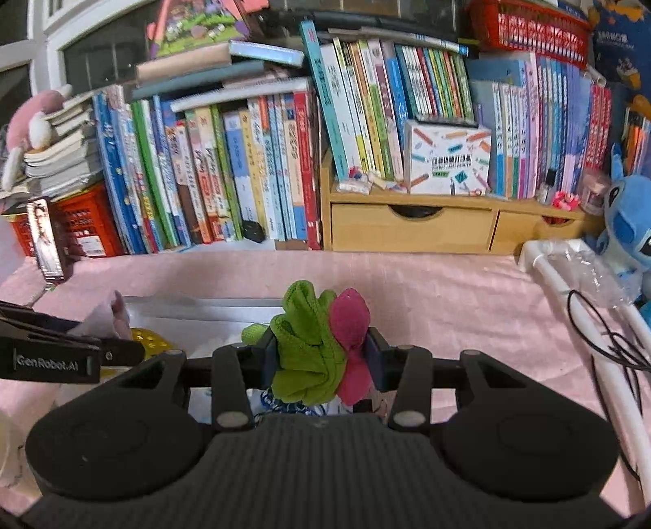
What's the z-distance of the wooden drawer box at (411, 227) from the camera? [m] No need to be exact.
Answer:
approximately 0.40 meters
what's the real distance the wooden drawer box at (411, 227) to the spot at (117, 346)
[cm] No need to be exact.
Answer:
approximately 37 centimeters
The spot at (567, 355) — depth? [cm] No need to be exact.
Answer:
approximately 24 centimeters
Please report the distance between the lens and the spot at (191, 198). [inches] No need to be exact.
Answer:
approximately 18 inches
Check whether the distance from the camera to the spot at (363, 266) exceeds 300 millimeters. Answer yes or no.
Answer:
yes
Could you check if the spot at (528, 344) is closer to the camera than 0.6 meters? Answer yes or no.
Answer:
yes
